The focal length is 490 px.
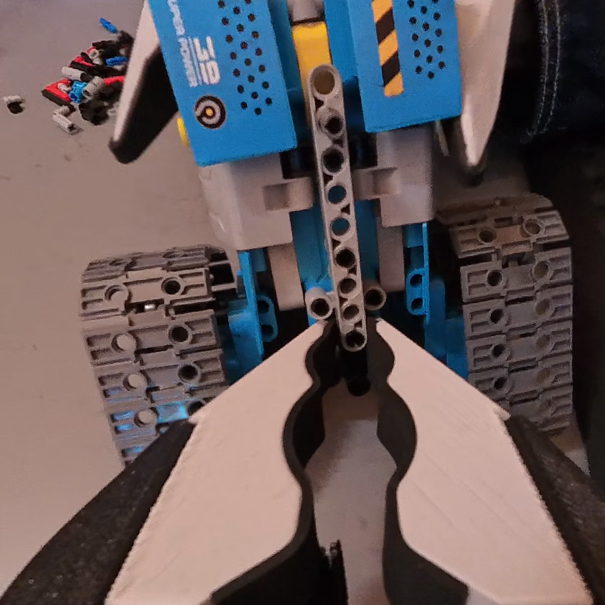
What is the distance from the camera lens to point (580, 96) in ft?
0.862

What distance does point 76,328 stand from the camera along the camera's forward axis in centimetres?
25.4

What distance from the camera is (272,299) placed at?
15.1 centimetres

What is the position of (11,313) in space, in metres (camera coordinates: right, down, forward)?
(-0.141, 0.009, 0.263)

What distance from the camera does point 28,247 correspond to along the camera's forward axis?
29.2 cm

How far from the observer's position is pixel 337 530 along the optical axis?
0.588ft

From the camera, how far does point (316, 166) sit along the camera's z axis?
0.127 meters

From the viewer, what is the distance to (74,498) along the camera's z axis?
0.199 metres

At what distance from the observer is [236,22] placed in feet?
0.377

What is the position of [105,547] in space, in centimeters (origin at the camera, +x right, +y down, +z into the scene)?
(-2.8, 3.6, 6.9)

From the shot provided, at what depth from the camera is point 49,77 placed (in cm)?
40.0
